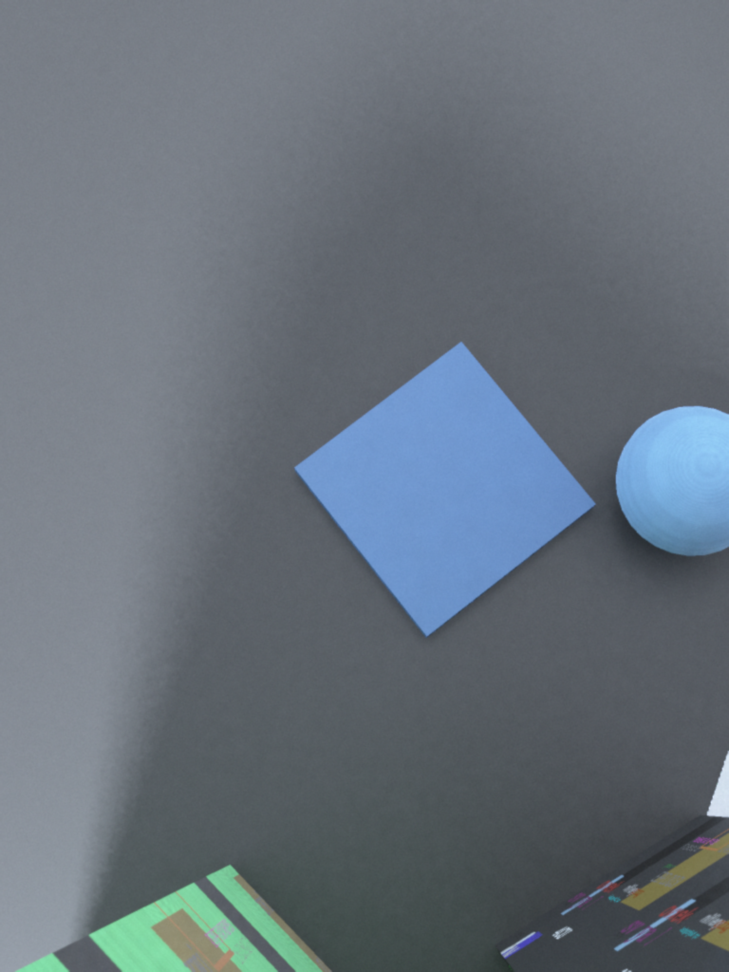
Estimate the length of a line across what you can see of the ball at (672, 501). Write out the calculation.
Real size ~ 3.4 cm
Edges: (672, 409), (672, 552)
Size in pixels = 552 - 409 = 143 px
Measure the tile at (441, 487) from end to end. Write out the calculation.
Real size ~ 5.4 cm
Edges: (359, 553), (527, 421)
Size in pixels = sqrt((527 - 359)**2 + (553 - 421)**2) = 214 px
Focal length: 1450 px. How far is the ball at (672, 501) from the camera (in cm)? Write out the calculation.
Depth = focal length * real size / size in pixels = 1450 * 3.4 / 143 = 34.5 cm
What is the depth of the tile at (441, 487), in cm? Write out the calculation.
Depth = focal length * real size / size in pixels = 1450 * 5.4 / 214 = 36.6 cm
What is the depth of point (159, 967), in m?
0.196
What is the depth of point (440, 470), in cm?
36.6
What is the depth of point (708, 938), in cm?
22.2
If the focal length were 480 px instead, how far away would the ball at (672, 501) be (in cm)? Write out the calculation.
Depth = focal length * real size / size in pixels = 480 * 3.4 / 143 = 11.4 cm
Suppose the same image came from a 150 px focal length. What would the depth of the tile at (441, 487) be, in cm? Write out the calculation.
Depth = focal length * real size / size in pixels = 150 * 5.4 / 214 = 3.8 cm
